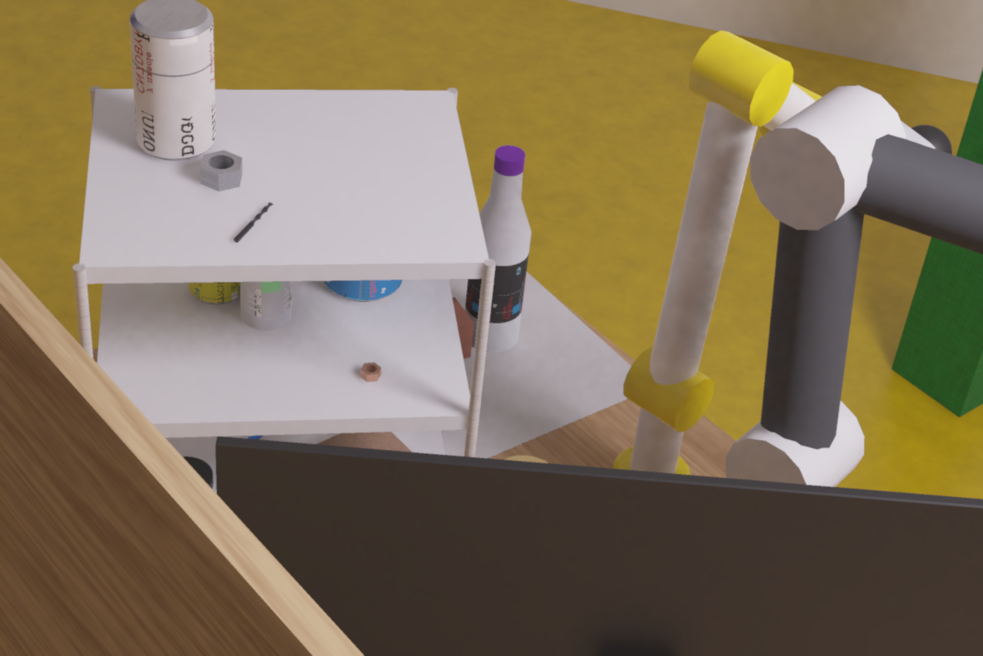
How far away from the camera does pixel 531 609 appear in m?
1.089

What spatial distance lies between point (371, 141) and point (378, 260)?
0.559 feet

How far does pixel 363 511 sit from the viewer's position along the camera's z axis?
103.9cm

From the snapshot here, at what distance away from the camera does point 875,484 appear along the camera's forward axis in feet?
9.085

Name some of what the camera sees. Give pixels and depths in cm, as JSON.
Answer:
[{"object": "can", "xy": [173, 78], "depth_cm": 136.3}, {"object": "nut", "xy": [221, 170], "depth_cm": 138.0}]

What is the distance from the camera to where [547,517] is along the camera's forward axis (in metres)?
1.037

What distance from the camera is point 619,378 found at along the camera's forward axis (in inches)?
70.00

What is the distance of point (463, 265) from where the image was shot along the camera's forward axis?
1.341 m

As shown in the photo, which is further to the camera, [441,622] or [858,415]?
[858,415]

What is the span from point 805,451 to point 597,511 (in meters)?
0.414

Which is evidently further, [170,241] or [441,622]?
[170,241]

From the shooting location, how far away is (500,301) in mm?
1750

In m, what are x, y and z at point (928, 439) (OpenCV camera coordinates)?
(0.740, 0.189, 2.867)

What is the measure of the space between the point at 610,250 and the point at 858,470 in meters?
0.685

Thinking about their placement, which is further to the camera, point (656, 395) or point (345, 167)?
point (656, 395)

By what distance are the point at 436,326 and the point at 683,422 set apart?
0.791ft

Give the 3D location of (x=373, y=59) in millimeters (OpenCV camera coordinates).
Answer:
(-257, -585, 3694)

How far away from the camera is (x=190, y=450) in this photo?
1616 millimetres
